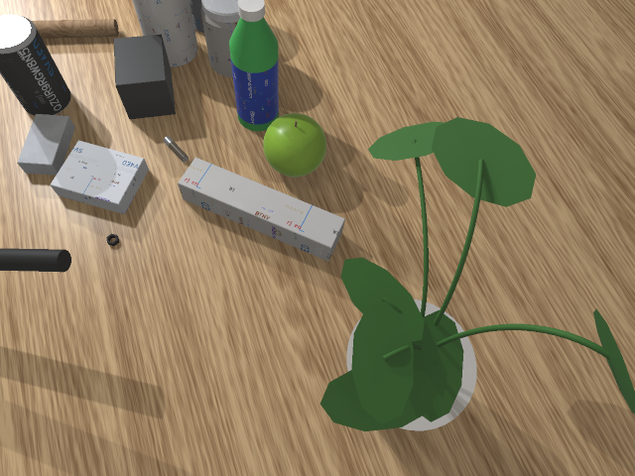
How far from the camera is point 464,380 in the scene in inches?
17.94

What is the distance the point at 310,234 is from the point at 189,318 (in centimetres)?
17.4

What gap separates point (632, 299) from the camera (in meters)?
0.63

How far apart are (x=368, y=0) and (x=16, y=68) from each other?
0.56 m

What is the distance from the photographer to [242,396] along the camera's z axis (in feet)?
1.78

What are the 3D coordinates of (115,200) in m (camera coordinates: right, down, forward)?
(-0.251, -0.046, 0.612)

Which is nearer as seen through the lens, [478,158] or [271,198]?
[478,158]

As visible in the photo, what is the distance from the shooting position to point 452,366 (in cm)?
39.5

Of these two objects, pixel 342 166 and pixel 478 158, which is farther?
pixel 342 166

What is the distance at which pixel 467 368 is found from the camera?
0.46m

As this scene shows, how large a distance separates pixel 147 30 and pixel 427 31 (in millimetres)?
446

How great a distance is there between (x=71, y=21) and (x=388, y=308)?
0.69 metres

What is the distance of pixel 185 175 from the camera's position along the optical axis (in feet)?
2.03

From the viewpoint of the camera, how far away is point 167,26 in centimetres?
68.0

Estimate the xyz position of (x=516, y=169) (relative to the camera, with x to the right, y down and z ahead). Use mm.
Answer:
(140, -48, 346)

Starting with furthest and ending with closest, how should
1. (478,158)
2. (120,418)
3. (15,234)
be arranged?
1. (15,234)
2. (120,418)
3. (478,158)

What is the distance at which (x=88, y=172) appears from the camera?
628 millimetres
